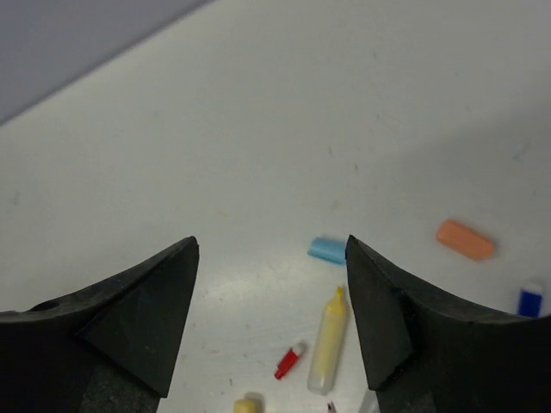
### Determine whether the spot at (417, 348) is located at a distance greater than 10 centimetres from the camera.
no

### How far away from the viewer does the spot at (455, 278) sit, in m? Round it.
0.30 metres

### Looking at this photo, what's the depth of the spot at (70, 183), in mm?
543 millimetres

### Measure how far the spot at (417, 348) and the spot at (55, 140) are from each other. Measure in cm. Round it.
68 centimetres

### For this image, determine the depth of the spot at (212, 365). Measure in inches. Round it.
15 inches

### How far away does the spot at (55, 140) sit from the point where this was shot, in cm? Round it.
58 centimetres

